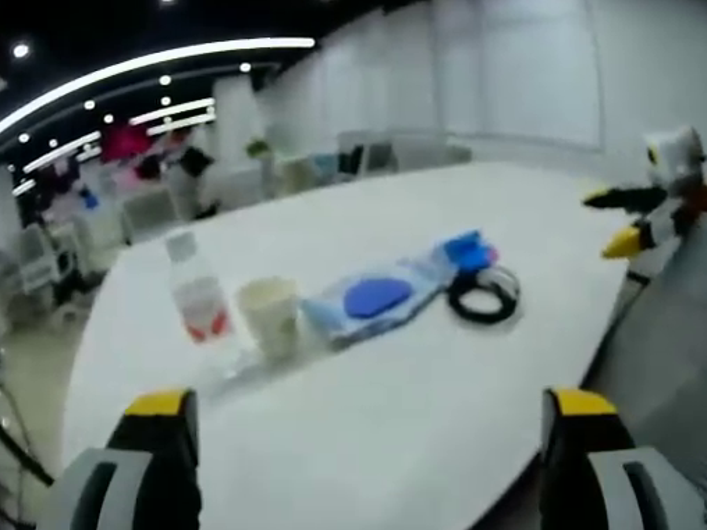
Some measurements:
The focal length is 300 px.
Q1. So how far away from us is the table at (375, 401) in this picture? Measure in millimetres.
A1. approximately 271 millimetres

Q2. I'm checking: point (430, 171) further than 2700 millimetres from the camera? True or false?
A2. false

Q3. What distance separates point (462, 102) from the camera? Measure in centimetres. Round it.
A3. approximately 238 centimetres

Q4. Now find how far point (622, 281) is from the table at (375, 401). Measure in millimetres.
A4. approximately 502 millimetres

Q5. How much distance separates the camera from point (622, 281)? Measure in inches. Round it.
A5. approximately 15 inches

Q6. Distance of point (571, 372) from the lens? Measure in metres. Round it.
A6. approximately 0.25 metres

